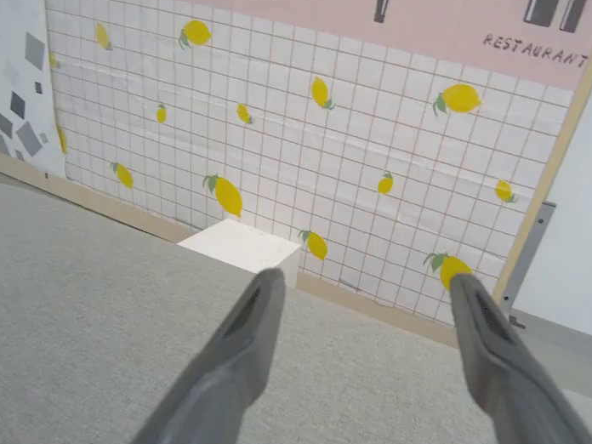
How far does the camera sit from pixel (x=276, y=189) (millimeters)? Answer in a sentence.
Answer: The z-distance from the camera to pixel (x=276, y=189) is 1028 millimeters.
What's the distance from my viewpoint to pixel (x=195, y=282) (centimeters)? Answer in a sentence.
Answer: Pixel (x=195, y=282) sits 47.0 centimeters from the camera.
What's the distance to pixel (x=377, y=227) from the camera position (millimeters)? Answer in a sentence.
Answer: Seen from the camera, pixel (x=377, y=227) lies at a depth of 929 millimeters.
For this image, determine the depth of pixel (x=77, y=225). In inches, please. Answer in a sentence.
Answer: Looking through the camera, pixel (x=77, y=225) is about 22.1 inches away.
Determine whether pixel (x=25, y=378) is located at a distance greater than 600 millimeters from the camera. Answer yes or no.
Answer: no
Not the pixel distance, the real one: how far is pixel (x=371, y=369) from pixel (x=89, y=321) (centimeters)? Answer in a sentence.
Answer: The vector from pixel (x=371, y=369) to pixel (x=89, y=321) has a length of 25.2 centimeters.
